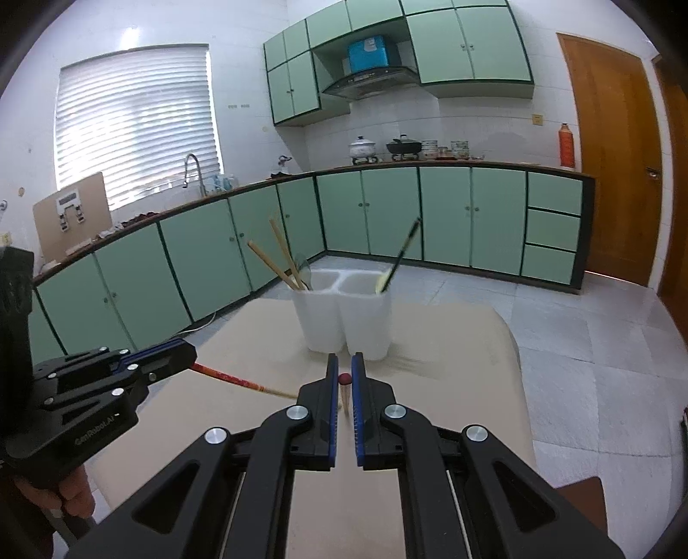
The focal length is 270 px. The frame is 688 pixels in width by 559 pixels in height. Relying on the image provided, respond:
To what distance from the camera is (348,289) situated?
39.0 cm

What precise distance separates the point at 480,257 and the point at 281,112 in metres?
2.212

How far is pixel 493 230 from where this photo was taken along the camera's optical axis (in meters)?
1.463

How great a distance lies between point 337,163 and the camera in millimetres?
2523

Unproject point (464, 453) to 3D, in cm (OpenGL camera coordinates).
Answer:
(3.5, -4.7, -6.1)

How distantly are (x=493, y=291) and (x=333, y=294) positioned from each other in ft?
4.779

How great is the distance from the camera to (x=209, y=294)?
1.552m

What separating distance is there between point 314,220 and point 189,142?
51.65 inches

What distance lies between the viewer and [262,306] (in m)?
0.611

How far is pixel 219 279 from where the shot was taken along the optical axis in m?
1.589

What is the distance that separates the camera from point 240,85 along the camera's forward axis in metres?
1.772

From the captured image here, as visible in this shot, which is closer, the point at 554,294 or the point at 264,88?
the point at 554,294

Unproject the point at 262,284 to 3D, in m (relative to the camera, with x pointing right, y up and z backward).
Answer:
(-0.595, 0.066, -1.869)

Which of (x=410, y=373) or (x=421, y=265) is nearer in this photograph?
(x=410, y=373)

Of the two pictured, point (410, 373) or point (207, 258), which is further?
point (207, 258)

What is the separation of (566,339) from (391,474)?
1.281 m

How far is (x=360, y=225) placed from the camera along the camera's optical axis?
2089 mm
